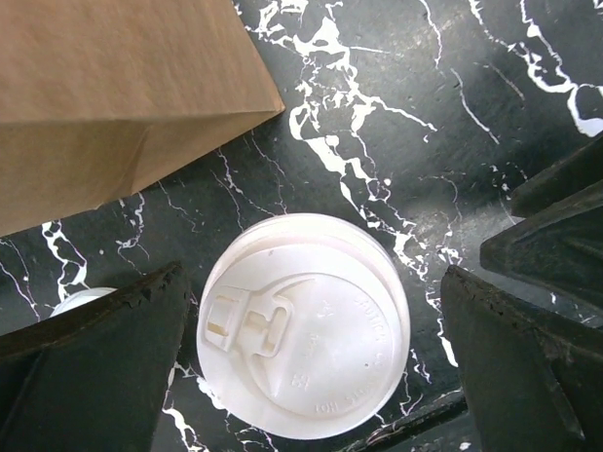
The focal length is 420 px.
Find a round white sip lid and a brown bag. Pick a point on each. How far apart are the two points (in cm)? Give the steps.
Round white sip lid: at (303, 327), depth ≈ 15.9 cm
Brown bag: at (89, 84), depth ≈ 7.2 cm
Difference in the image plane ≈ 7.2 cm
Depth difference = 15.9 - 7.2 = 8.7 cm
Distance = √(difference in the image plane² + depth difference²) = √(7.2² + 8.7²) = 11.3 cm
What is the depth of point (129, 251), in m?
0.287
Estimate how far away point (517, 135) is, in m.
0.258
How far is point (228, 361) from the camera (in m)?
0.163
